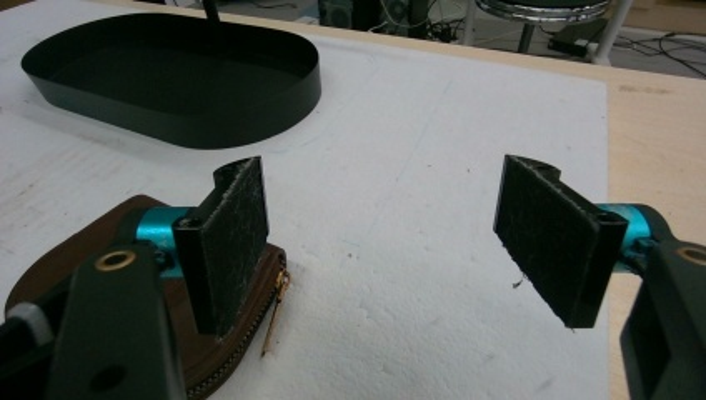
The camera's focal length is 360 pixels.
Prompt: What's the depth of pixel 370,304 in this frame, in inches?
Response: Estimated at 6.9 in.

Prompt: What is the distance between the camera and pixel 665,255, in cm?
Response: The camera is 6.7 cm from pixel 665,255.

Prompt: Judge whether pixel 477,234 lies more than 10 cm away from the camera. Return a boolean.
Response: true

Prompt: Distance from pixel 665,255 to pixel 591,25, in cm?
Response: ~228.3 cm

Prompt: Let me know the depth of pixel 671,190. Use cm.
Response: Roughly 22.7 cm.

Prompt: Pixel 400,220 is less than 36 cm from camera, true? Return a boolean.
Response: true

